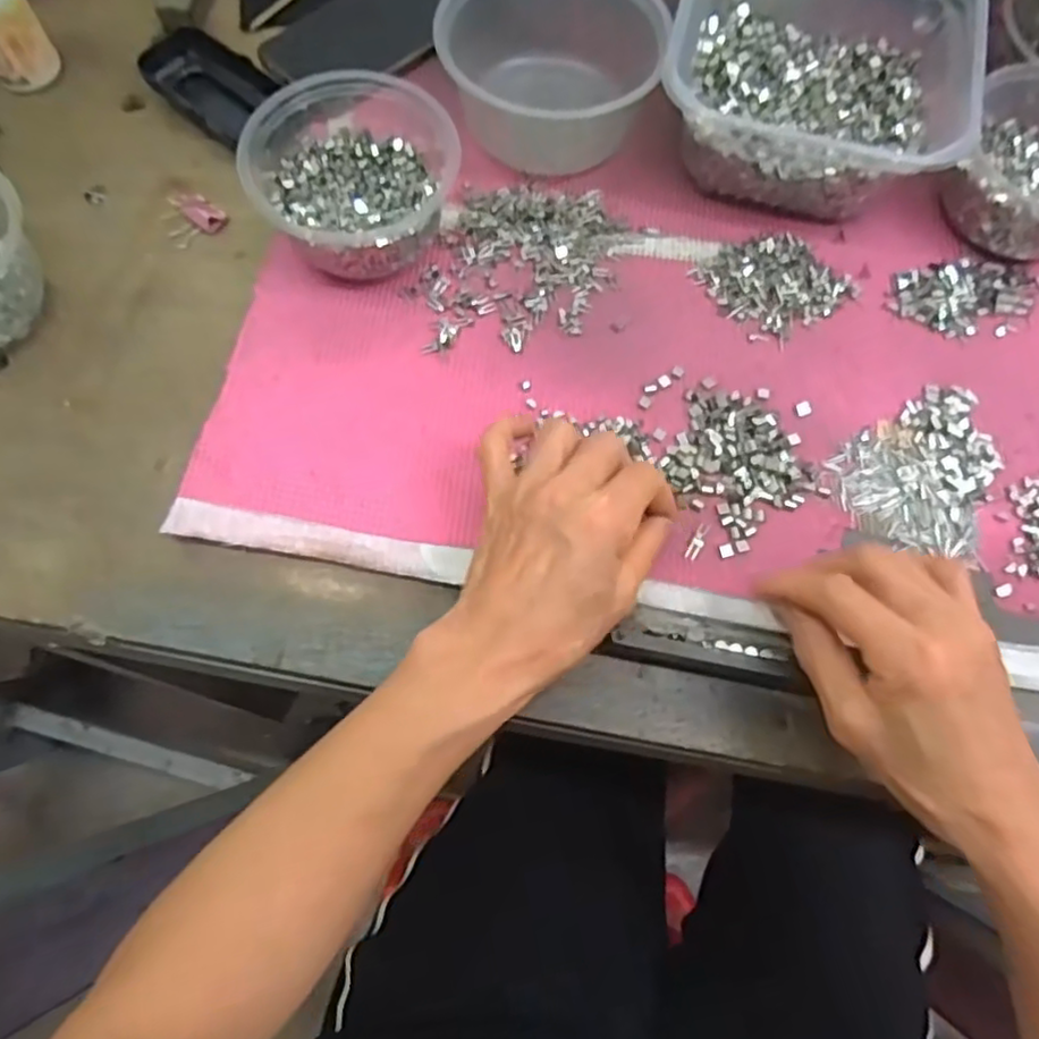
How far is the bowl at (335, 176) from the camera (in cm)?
42.7
